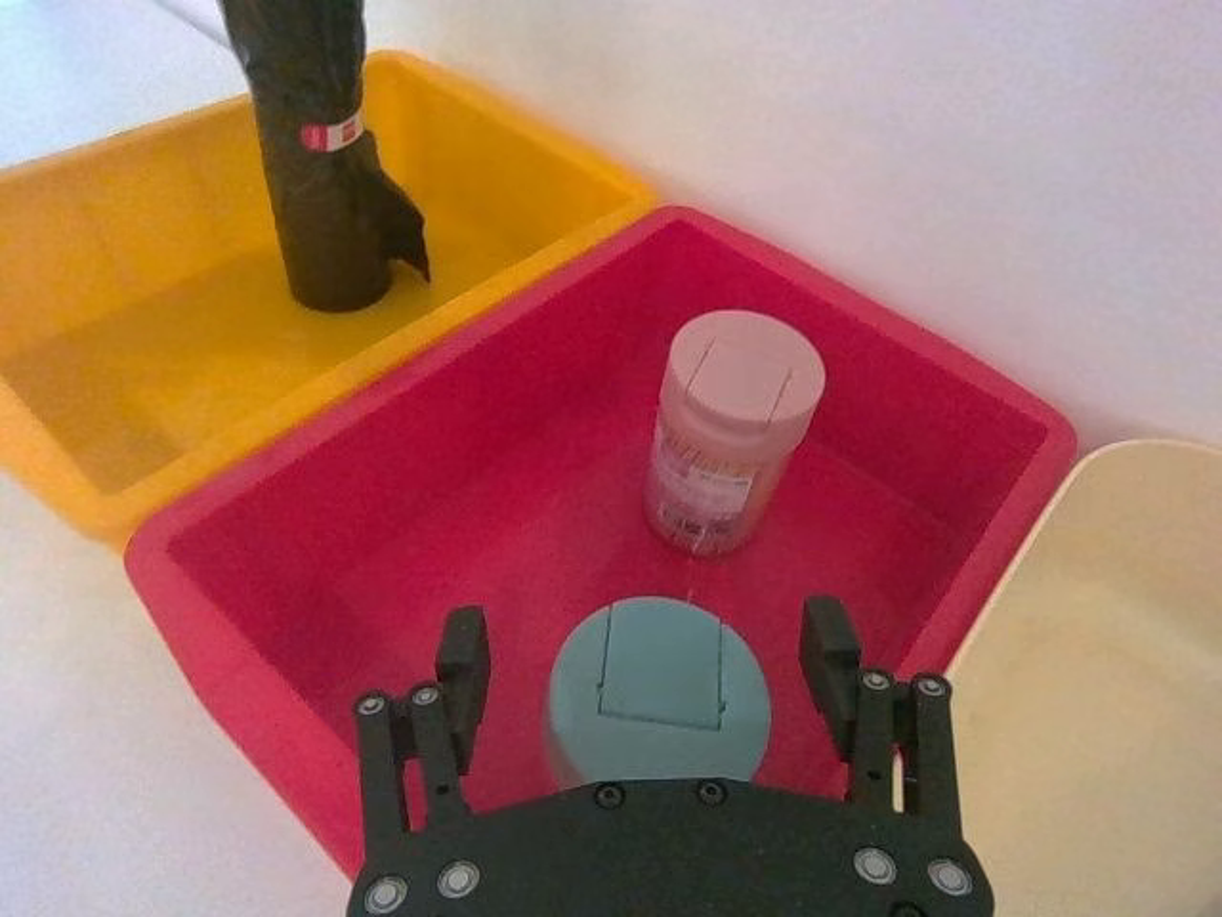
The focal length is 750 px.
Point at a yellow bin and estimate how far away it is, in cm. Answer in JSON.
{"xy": [132, 438], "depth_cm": 29.6}
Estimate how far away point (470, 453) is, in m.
0.282
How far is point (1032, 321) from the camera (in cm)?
27.2
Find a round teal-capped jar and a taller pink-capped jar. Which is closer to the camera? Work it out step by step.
Round teal-capped jar: pixel (659, 690), depth: about 16.4 cm
Taller pink-capped jar: pixel (732, 430), depth: about 22.7 cm
Compare the depths: 16.4 < 22.7
Closer: round teal-capped jar
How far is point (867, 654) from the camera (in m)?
0.265
